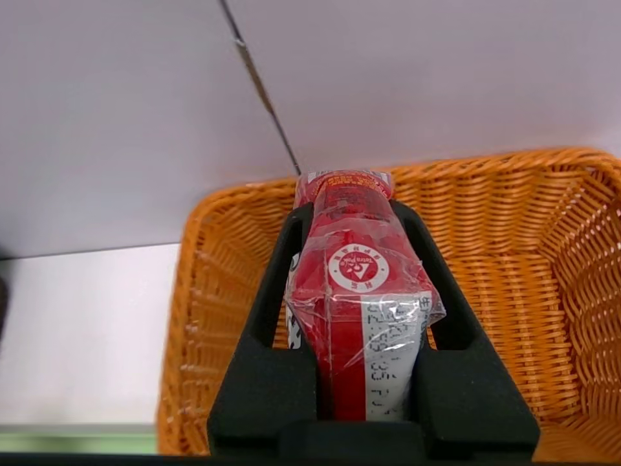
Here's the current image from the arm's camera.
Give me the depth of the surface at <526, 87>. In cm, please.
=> Approximately 22.3 cm.
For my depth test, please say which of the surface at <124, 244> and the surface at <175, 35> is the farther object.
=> The surface at <124, 244> lies farther out.
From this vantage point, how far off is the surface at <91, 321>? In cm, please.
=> Close to 40.1 cm.
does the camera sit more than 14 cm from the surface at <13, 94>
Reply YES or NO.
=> YES
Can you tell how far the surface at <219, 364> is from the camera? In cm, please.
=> The camera is 29.3 cm from the surface at <219, 364>.
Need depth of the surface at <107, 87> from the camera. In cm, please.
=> It's 22.1 cm away.
